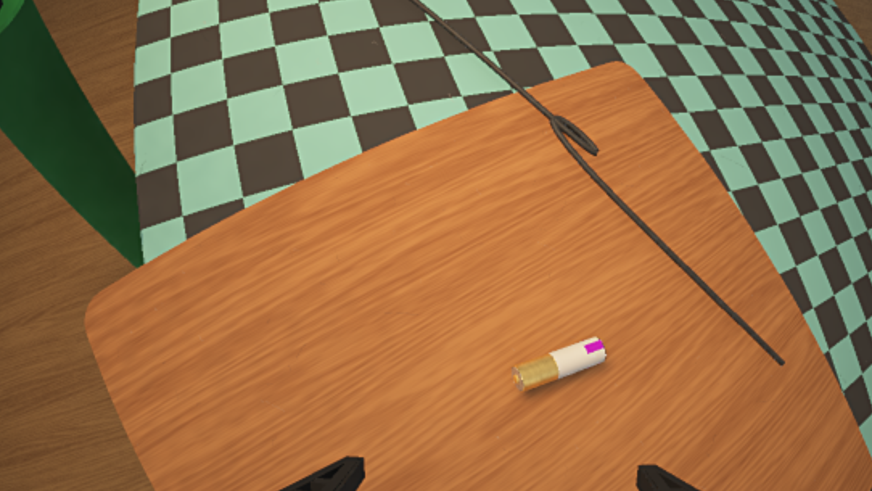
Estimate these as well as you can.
how far forward must the claw go to be level with the battery
Use millimeters.
=> 103 mm
Before grasping the battery, what lateral and vertical alignment move is needed? Use millimeters.
=> 28 mm to the right; 16 mm up
Nearest to the fingers out of the point at (193, 459) and the point at (671, 325)?
=> The point at (193, 459)
left or right of the gripper, the point at (148, 380)?
=> Left
If the end effector travels 100 mm straight along where it's pointed, does it stop short of the point at (148, 380)? Yes or no?
=> No
Looking at the wrist feed, should the fingers be moved up or down to point at the point at (148, 380)?
=> Up
